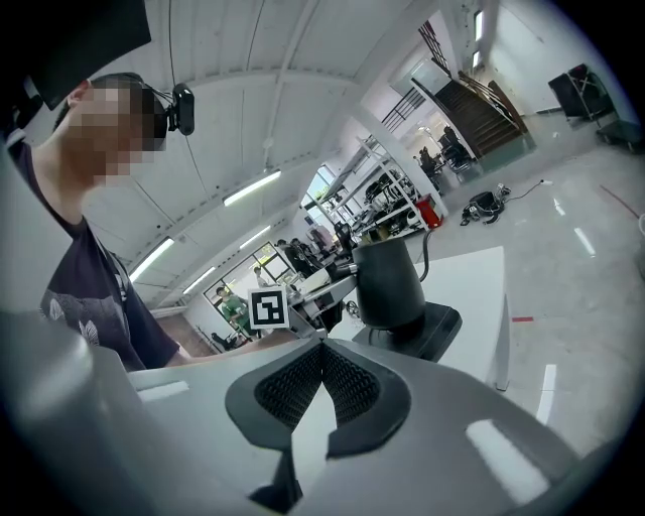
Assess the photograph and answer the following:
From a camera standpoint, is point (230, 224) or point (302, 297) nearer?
point (302, 297)

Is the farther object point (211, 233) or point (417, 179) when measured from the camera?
point (211, 233)

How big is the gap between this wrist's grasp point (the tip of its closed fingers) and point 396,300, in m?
0.177

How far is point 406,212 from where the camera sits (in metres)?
2.605

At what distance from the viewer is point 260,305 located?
221 mm

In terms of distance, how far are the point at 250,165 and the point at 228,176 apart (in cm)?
43.1

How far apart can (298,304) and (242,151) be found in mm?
2635

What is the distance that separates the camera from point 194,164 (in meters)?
1.395

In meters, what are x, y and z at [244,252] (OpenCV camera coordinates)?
(-2.553, -0.352, 4.616)

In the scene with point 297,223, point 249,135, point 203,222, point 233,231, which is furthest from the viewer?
point 297,223

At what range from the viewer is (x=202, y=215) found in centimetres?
212.3

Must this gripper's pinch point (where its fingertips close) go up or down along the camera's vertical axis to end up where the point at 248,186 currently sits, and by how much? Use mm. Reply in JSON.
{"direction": "up", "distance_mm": 1305}

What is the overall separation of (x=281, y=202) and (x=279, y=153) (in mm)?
2038

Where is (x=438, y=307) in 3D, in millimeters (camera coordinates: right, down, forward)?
(221, 85, 246)

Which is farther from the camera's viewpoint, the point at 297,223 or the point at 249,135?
the point at 297,223

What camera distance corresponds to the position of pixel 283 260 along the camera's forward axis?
16.209 feet

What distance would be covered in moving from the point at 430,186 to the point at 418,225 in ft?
2.404

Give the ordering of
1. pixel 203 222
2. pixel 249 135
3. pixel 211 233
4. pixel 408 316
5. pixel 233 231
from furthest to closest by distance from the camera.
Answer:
pixel 233 231 > pixel 211 233 > pixel 203 222 > pixel 249 135 > pixel 408 316

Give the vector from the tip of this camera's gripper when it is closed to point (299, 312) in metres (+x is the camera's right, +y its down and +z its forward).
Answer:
(-0.030, 0.026, 0.129)

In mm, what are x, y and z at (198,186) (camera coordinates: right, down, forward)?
(-1846, -1128, 1741)

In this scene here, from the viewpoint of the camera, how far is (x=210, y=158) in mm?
1518

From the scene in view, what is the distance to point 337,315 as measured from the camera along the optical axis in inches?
11.59

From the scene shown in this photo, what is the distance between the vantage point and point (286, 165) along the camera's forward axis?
2916mm

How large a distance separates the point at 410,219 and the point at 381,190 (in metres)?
0.700

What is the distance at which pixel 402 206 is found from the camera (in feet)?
7.771

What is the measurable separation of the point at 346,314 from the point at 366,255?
35.0 centimetres

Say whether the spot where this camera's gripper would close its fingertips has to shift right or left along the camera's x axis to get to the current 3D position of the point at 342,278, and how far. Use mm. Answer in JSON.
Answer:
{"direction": "right", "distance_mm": 42}
